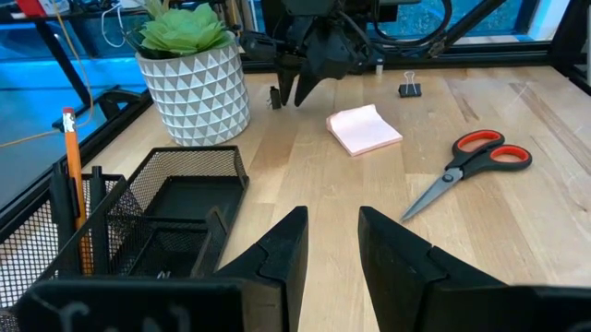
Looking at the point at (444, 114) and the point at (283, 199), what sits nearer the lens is the point at (283, 199).
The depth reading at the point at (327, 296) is 239 millimeters.
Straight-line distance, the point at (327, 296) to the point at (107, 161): 358 millimeters.
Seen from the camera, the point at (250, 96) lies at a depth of 533 millimeters.
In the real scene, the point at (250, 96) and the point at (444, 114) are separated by 318 millimeters, point to point.
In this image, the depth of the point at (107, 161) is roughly 415 millimeters.
